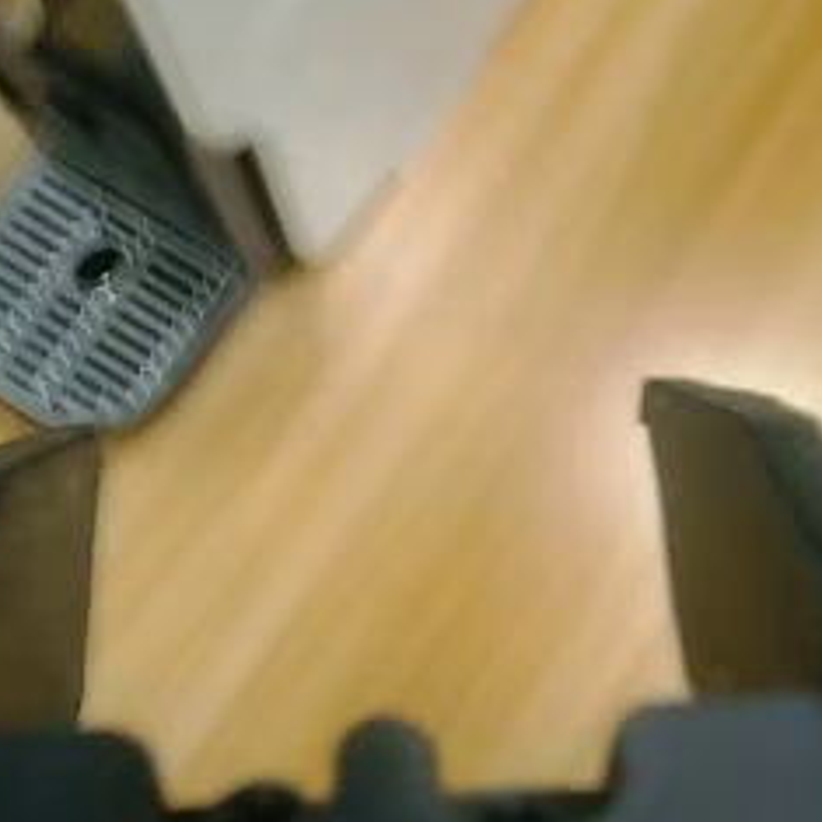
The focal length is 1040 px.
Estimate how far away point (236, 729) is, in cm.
32.5
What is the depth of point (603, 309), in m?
0.339
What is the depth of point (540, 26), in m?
0.357
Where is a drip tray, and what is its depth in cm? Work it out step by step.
Pixel: (78, 309)
Edges: (14, 405), (144, 210)
Size in the image = √((144 - 14)² + (405 - 210)²) = 234 px
Real size ≈ 7.4 cm
Distance = focal length · real size / size in the image = 1040 · 7.4 / 234 = 32.9 cm
